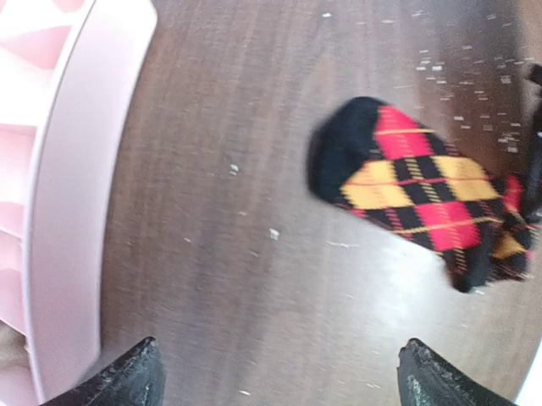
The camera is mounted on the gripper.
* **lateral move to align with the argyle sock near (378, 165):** Right: 6 cm
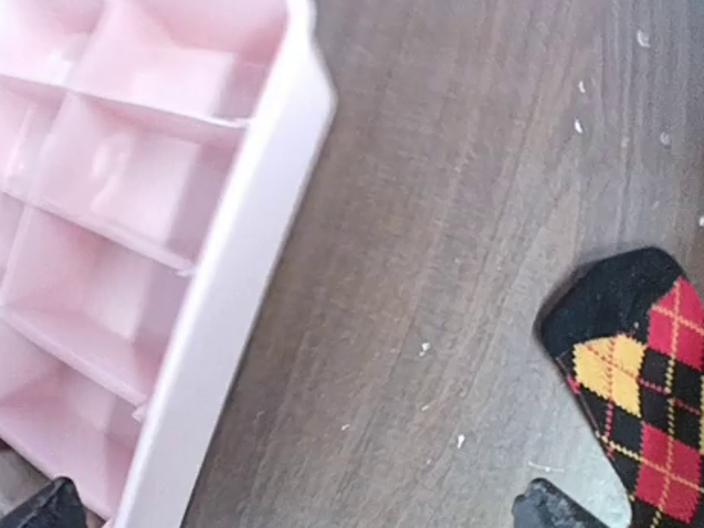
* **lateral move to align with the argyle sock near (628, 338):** Right: 15 cm
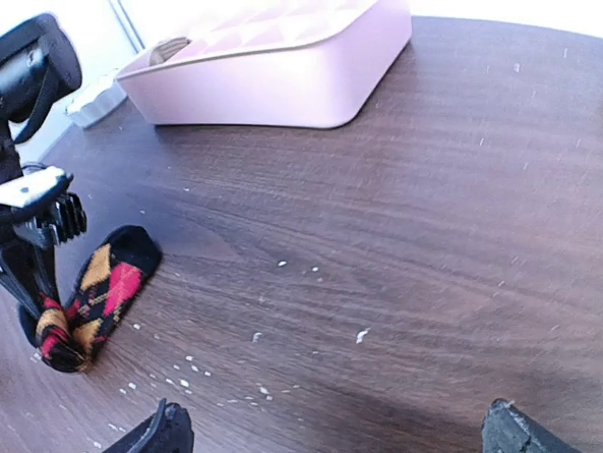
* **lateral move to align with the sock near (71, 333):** Left: 19 cm
